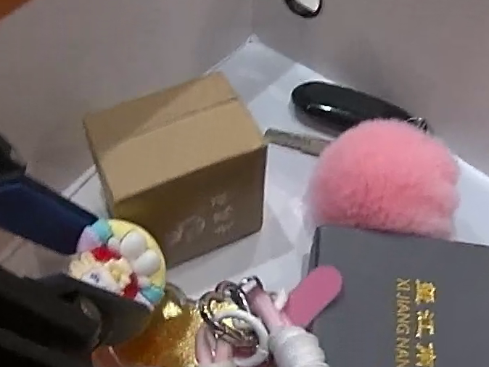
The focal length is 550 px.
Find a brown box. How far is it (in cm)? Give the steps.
Location: (179, 156)
Edge pixels: (106, 197), (264, 146)
Size in the image = √((264 - 106)² + (197 - 146)²) = 166 px
Actual size ≈ 5.8 cm
Distance from the camera = focal length · actual size / size in the image = 550 · 5.8 / 166 = 19.2 cm
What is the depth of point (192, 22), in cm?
23.9
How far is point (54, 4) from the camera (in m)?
0.159
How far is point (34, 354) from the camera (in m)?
0.087
